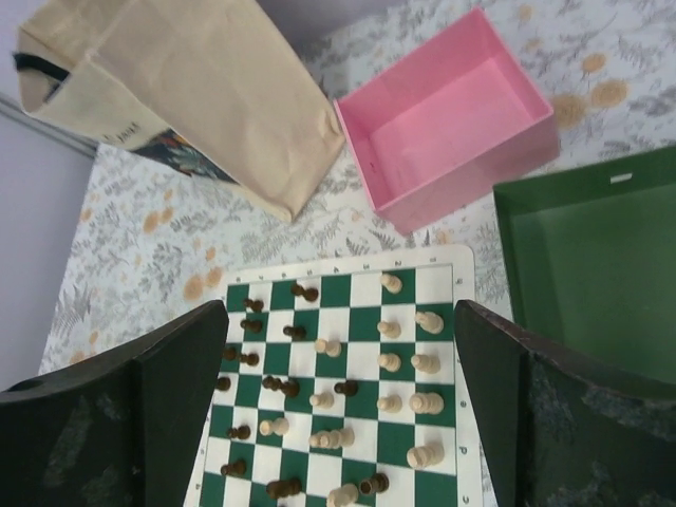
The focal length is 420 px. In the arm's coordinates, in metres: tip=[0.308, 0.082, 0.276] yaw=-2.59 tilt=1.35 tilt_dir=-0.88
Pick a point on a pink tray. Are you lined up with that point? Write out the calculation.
Pink tray: pixel (454, 121)
Going straight down, the gripper lands at: (497, 390)
Gap right in the picture ≈ 0.005 m (as if seen from straight overhead; perspective puts the point's pixel left of the landing spot)
Gap up in the picture ≈ 0.274 m
Picture right, in the arm's axes = (cos(yaw), sin(yaw)) = (cos(-2.59), sin(-2.59)) = (-0.852, -0.524)
Picture up, in the arm's axes = (-sin(yaw), cos(yaw)) = (0.524, -0.852)
Move = gap right * picture right + gap up * picture up = 0.005 * (-0.852, -0.524) + 0.274 * (0.524, -0.852) = (0.139, -0.236) m
Target = tip + move = (0.308, 0.082) + (0.139, -0.236) = (0.447, -0.154) m
Length of the move = sqrt(0.139^2 + (-0.236)^2) = 0.274 m
Lined up (within 0.02 m)? 0.274 >= 0.02, so no
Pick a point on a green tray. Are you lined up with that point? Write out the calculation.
Green tray: pixel (587, 232)
Going straight down, the gripper lands at: (497, 390)
Gap right in the picture ≈ 0.096 m
Gap up in the picture ≈ 0.120 m
Picture right, in the arm's axes = (cos(yaw), sin(yaw)) = (cos(-2.59), sin(-2.59)) = (-0.852, -0.524)
Picture up, in the arm's axes = (-sin(yaw), cos(yaw)) = (0.524, -0.852)
Move = gap right * picture right + gap up * picture up = 0.096 * (-0.852, -0.524) + 0.120 * (0.524, -0.852) = (-0.019, -0.153) m
Target = tip + move = (0.308, 0.082) + (-0.019, -0.153) = (0.289, -0.071) m
Length of the move = sqrt((-0.019)^2 + (-0.153)^2) = 0.154 m
Lined up (within 0.02 m)? 0.154 >= 0.02, so no
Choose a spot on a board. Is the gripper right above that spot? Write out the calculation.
Board: pixel (435, 275)
Going straight down, the gripper lands at: (497, 390)
Gap right in the picture ≈ -0.040 m
Gap up in the picture ≈ 0.111 m
Picture right, in the arm's axes = (cos(yaw), sin(yaw)) = (cos(-2.59), sin(-2.59)) = (-0.852, -0.524)
Picture up, in the arm's axes = (-sin(yaw), cos(yaw)) = (0.524, -0.852)
Move = gap right * picture right + gap up * picture up = -0.040 * (-0.852, -0.524) + 0.111 * (0.524, -0.852) = (0.092, -0.074) m
Target = tip + move = (0.308, 0.082) + (0.092, -0.074) = (0.400, 0.008) m
Length of the move = sqrt(0.092^2 + (-0.074)^2) = 0.118 m
Lined up (within 0.02 m)? 0.118 >= 0.02, so no
